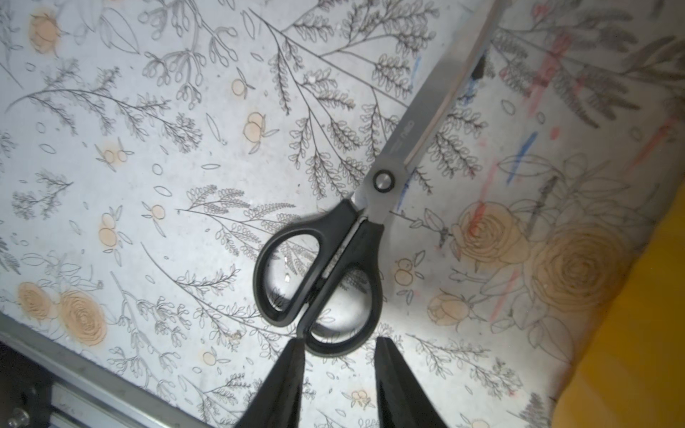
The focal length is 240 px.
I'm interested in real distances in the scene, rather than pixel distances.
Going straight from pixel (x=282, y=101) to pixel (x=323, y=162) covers 3.3 centimeters.
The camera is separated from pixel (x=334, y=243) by 11.8 centimeters.
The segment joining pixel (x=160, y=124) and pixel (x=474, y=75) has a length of 15.3 centimeters.
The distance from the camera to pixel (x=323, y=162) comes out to 11.6 centimeters.
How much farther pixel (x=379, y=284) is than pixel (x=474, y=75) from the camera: 2.1 centimeters.
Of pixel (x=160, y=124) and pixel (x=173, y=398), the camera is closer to pixel (x=160, y=124).
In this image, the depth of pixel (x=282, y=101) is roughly 11.4 centimeters.
